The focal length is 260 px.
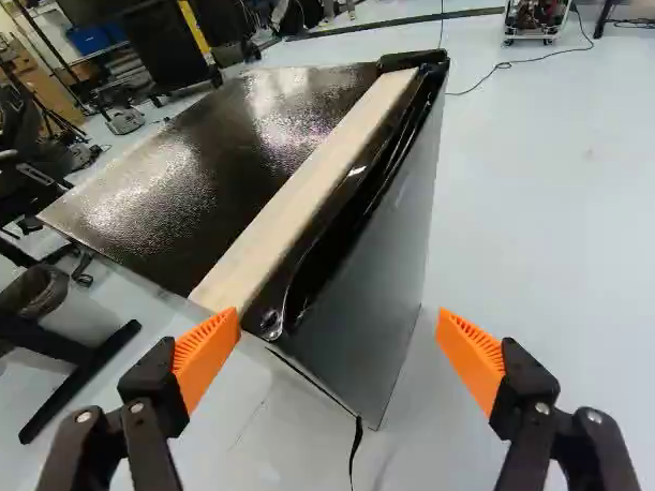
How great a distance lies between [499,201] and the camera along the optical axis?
47.46 inches

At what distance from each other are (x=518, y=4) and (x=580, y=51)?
71.3 centimetres

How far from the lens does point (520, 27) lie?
2325 mm

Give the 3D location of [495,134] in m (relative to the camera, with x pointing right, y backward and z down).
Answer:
(1.038, -1.549, -0.683)

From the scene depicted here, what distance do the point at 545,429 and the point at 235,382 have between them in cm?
102.9

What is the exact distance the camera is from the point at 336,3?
4868 mm

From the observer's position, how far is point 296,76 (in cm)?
47.3

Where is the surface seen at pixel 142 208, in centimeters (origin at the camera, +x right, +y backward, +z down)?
(-21.0, -30.1, -4.1)

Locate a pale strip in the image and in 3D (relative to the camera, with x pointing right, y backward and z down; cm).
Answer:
[308, 193], at (-1.7, -24.2, -4.8)

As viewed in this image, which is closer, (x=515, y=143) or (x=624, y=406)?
(x=624, y=406)

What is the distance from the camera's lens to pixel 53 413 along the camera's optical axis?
98.9cm

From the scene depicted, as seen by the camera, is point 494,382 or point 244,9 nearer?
point 494,382

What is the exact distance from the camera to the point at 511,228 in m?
1.085

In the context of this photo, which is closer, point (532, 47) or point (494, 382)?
point (494, 382)

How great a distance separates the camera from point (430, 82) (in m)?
0.357

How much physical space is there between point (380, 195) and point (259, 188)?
0.124 meters

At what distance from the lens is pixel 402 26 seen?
351.0cm

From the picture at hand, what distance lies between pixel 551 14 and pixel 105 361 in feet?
13.152
